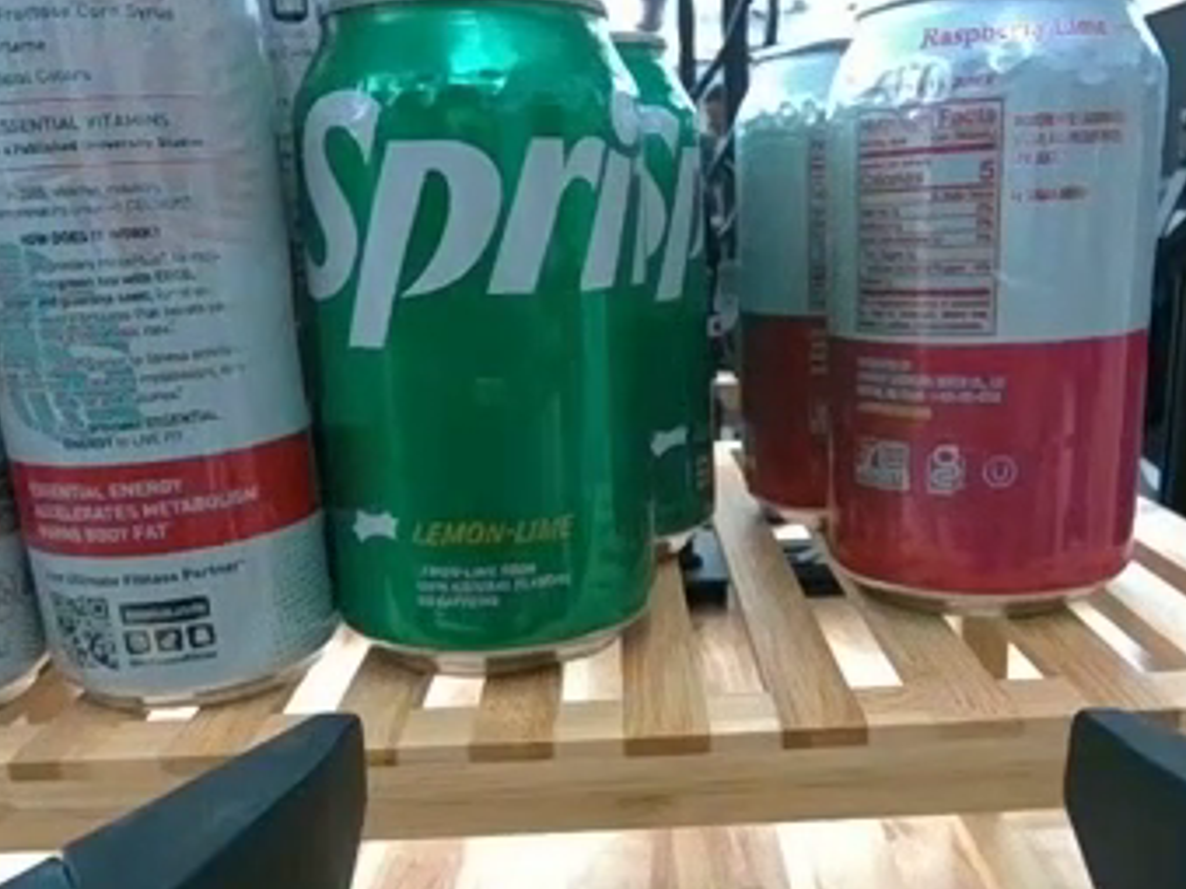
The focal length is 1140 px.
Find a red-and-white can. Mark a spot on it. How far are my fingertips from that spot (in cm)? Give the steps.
Where the fingertips would meet: pixel (728, 767), depth ≈ 11.0 cm
Red-and-white can: pixel (781, 110), depth ≈ 28.6 cm
Forward = object depth - fingertip depth = 28.6 - 11.0 = 17.6 cm
Right of the fingertips ≈ 3.0 cm
Down from the fingertips ≈ -13.5 cm
Straight-line distance = √(forward² + right² + down²) = √(17.6² + 3.0² + (-13.5)²) = 22.4 cm
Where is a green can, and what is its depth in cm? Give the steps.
Pixel: (673, 169)
Edge pixels: (654, 38), (683, 544)
Apparent size = √((683 - 654)² + (544 - 38)²) = 507 px
True size ≈ 12.2 cm
Distance from the camera = focal length · true size / apparent size = 1140 · 12.2 / 507 = 27.4 cm
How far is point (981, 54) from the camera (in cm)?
20.7
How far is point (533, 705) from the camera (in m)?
0.21
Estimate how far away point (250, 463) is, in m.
0.21
